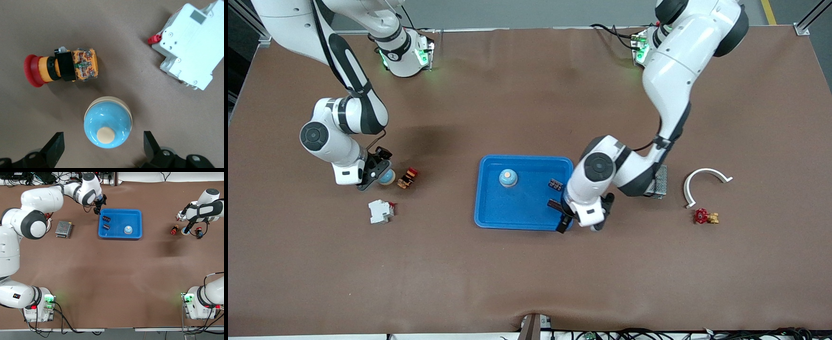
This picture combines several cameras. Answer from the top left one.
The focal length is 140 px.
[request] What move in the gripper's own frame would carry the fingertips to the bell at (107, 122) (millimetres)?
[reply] Right: 5 mm, then up: 19 mm, then back: 12 mm.
